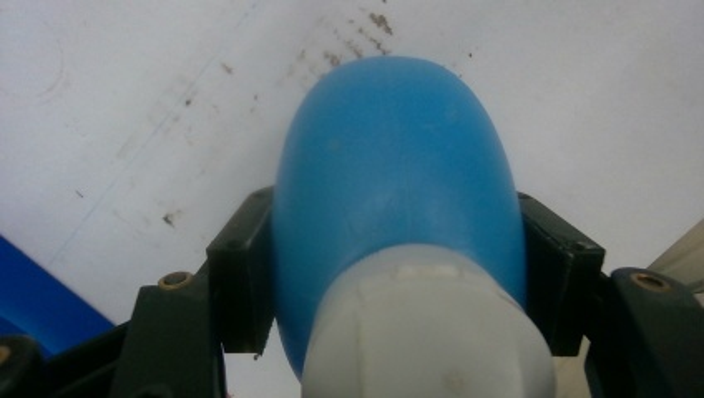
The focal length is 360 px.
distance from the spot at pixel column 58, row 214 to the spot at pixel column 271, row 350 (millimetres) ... 166
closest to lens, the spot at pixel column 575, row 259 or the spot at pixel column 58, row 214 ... spot at pixel column 575, row 259
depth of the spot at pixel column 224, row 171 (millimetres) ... 227
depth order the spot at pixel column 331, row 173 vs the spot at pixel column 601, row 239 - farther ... spot at pixel column 601, row 239
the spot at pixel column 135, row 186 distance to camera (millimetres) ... 228
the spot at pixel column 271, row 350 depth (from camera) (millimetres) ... 253
